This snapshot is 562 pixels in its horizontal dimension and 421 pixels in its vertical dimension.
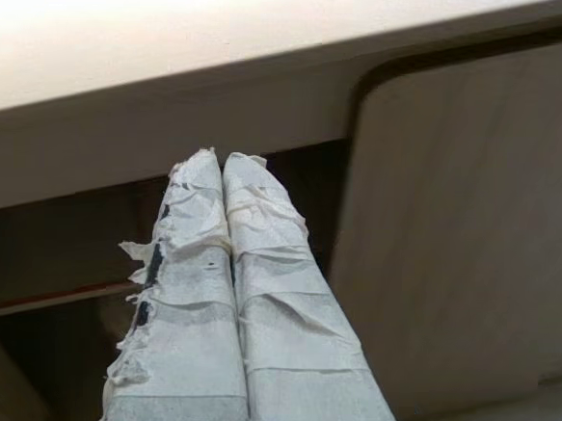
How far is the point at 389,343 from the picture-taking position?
0.856 m

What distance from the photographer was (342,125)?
1.605ft

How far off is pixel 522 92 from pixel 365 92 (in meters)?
0.130

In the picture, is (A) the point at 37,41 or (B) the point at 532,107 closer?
(A) the point at 37,41

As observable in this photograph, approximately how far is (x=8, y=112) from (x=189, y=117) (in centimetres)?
11.8

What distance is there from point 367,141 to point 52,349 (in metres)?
0.691

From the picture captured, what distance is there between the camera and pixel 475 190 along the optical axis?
0.599 m

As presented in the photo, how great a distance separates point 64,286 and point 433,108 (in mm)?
518

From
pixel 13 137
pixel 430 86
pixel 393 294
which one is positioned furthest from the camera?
pixel 393 294

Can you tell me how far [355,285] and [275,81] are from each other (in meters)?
0.328

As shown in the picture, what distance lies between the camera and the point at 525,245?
0.716 metres

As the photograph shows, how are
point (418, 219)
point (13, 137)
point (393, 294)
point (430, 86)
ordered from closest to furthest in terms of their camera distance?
point (13, 137) < point (430, 86) < point (418, 219) < point (393, 294)

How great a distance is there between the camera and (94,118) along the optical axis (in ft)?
1.283

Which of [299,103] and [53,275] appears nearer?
[299,103]

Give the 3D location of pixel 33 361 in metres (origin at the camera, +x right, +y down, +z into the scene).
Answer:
(-0.389, 0.240, 0.938)

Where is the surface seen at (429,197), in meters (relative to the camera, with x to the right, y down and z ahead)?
(0.128, -0.012, 0.587)

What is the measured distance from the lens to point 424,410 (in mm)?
1161

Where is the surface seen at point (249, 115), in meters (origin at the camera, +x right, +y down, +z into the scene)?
(-0.023, -0.066, 0.439)

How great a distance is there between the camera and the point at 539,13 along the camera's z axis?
435 mm

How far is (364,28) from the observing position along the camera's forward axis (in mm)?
409

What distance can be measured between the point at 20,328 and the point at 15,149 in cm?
55.7

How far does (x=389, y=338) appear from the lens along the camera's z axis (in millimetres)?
837

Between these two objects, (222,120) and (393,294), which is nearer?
(222,120)
